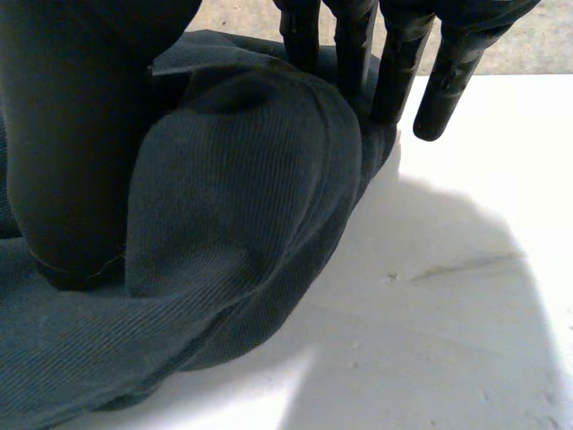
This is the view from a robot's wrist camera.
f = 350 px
Estimate how far from the lens the surface at (329, 23) is. (in cm)

58.2 centimeters

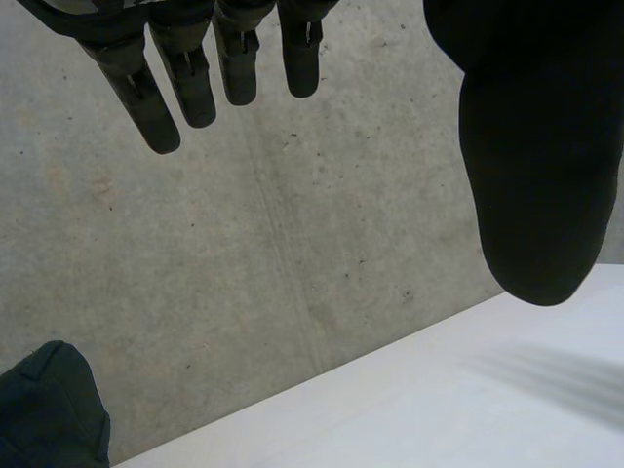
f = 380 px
Estimate how far from the lens the surface at (431, 93) is. (in cm)

78.9 centimeters

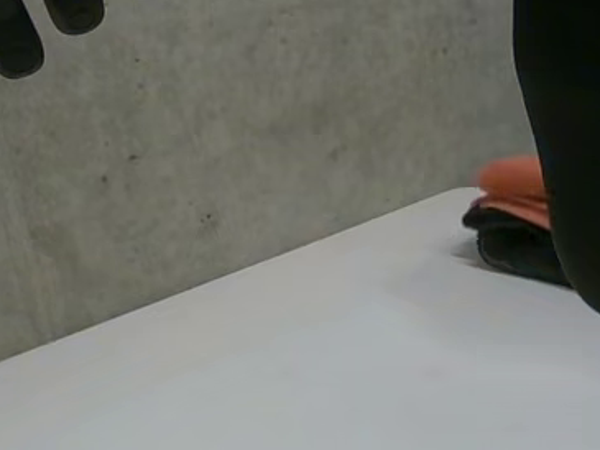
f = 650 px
Estimate how far from the lens the surface at (385, 115) is. (in cm)

90.8 centimeters

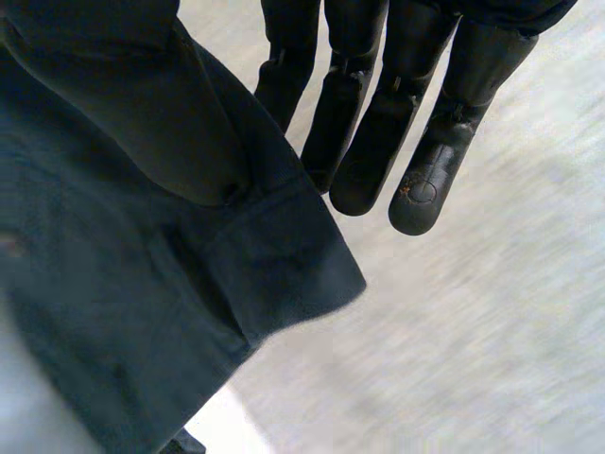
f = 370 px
Estimate how far from the lens the surface at (566, 107) is. (in cm)

49.9 centimeters

